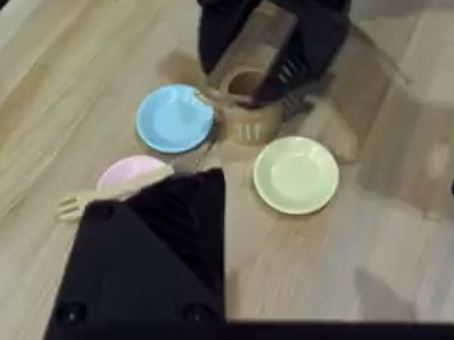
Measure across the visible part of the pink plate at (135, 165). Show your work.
True span ≈ 5.9 cm
Edge pixels: (98, 180), (155, 157)
Apparent span = √((155 − 98)² + (180 − 157)²) = 61 px
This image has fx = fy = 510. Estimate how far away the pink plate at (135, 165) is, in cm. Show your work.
Distance = focal length × true span ÷ apparent span = 510 × 5.9 ÷ 61 = 49.3 cm
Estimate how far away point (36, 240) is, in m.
0.47
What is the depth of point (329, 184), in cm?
47.4
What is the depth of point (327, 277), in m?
0.44
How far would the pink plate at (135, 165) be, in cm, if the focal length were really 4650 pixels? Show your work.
Distance = focal length × true span ÷ apparent span = 4650 × 5.9 ÷ 61 = 449.8 cm
